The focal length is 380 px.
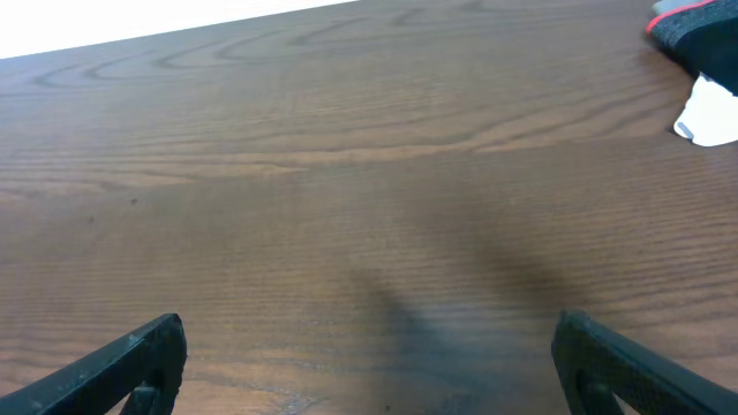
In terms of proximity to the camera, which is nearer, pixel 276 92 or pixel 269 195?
pixel 269 195

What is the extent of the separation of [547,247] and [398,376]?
12.4 cm

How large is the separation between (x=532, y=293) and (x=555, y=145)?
13.3cm

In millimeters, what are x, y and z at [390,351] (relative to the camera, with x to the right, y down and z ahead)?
(14, 83, 212)

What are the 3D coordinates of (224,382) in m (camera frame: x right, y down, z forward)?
(-0.082, 0.102, 0.215)

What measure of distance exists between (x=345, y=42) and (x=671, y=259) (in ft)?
1.29

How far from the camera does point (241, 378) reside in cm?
21.4

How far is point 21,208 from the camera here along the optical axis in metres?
0.35

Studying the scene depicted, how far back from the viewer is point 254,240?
0.28 metres

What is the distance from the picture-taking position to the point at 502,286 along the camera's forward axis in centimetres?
22.6

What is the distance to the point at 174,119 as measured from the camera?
1.336ft

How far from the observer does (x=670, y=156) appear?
270 millimetres

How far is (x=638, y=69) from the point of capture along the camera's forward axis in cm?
33.8

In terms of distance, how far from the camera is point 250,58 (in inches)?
18.61

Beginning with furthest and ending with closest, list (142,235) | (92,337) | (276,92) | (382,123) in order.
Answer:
(276,92), (382,123), (142,235), (92,337)

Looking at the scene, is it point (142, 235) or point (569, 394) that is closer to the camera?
point (569, 394)

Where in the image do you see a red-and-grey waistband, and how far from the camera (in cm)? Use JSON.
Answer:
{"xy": [695, 27], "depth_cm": 31.6}

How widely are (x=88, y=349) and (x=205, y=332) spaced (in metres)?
0.08
